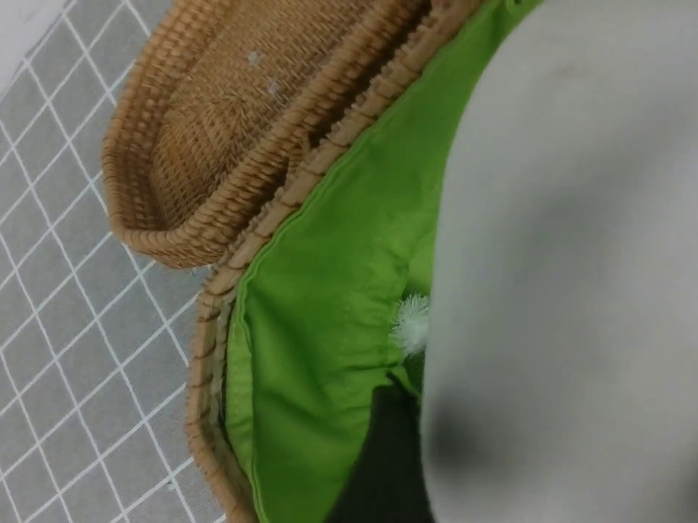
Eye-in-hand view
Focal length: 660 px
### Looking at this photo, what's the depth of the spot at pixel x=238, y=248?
9.2 in.

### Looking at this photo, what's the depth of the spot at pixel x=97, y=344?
17.5 in.

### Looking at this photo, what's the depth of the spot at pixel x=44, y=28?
19.4 in.

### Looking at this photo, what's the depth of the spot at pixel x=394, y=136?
8.9 in.

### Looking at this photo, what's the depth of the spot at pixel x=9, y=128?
20.0 in.

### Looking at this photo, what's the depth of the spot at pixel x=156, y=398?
16.4 in.

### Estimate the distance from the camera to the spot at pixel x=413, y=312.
11.9 in.

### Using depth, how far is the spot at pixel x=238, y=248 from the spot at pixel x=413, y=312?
4.0 in.

